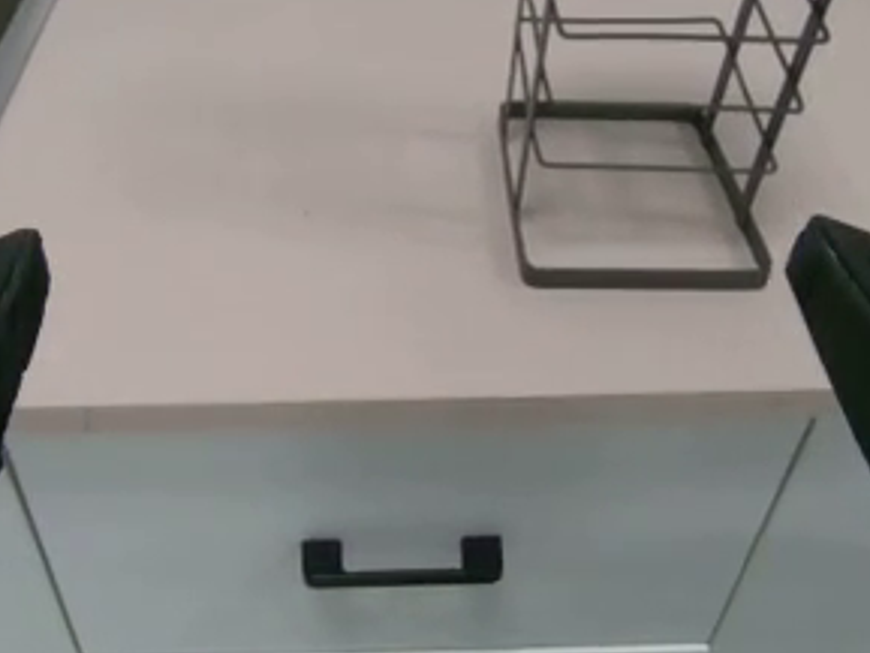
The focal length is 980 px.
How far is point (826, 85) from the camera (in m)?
0.578
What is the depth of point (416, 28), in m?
0.634
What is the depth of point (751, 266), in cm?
45.4
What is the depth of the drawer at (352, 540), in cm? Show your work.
Actual size ≈ 34.4 cm
Edges: (49, 550), (756, 529)
Size in pixels = √((756 − 49)² + (550 − 529)²) = 707 px
Depth = focal length × actual size / size in pixels = 980 × 34.4 / 707 = 47.7 cm
